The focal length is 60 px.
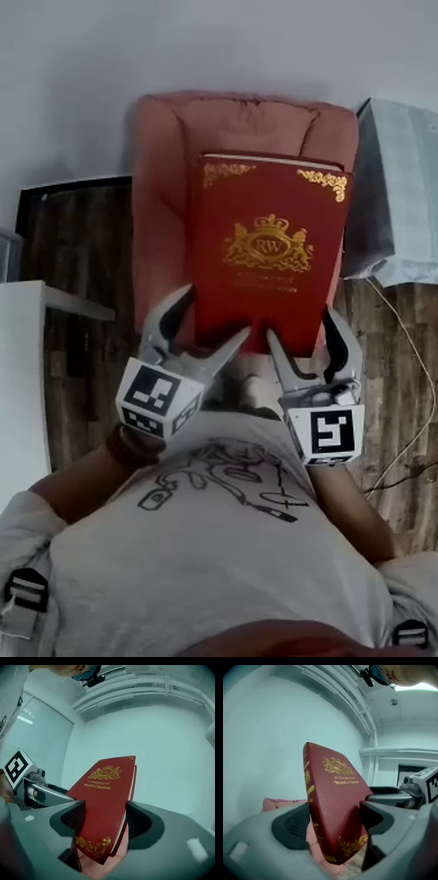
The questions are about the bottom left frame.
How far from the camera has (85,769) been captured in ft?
4.080

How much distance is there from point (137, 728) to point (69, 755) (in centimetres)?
146.6

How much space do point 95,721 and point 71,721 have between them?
0.600 m

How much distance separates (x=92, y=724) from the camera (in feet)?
4.390

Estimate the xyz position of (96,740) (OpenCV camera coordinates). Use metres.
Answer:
(-0.230, -0.660, 1.219)

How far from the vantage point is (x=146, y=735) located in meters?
0.848

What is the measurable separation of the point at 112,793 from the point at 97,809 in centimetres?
3.6

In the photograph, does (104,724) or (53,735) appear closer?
(53,735)

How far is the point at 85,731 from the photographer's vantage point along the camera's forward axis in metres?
1.403

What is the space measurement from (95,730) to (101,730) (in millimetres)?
180

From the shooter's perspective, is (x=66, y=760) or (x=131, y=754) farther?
(x=66, y=760)

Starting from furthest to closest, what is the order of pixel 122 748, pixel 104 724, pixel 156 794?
pixel 104 724
pixel 122 748
pixel 156 794

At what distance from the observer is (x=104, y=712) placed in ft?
4.154

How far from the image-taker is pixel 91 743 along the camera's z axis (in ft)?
4.129

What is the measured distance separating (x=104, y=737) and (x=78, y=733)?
75.8cm

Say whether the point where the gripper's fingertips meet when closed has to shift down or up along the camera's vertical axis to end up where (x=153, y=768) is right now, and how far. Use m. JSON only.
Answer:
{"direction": "up", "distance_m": 0.109}

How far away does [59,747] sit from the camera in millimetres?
1019

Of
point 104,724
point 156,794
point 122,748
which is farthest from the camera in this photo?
point 104,724

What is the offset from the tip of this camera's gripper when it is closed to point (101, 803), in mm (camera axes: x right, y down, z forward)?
(0, 1, -10)

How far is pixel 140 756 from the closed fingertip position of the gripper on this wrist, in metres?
0.958

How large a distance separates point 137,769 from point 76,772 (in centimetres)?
125.0

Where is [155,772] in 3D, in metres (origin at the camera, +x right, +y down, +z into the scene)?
(0.674, -0.005, 0.768)

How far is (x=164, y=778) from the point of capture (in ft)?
2.322

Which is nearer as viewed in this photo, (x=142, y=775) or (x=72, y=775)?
(x=142, y=775)

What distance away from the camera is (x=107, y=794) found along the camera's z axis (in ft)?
0.347

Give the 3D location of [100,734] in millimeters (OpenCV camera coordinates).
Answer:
(-153, -812, 1204)

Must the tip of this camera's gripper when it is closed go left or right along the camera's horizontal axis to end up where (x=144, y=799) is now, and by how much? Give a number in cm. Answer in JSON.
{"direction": "right", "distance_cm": 53.3}
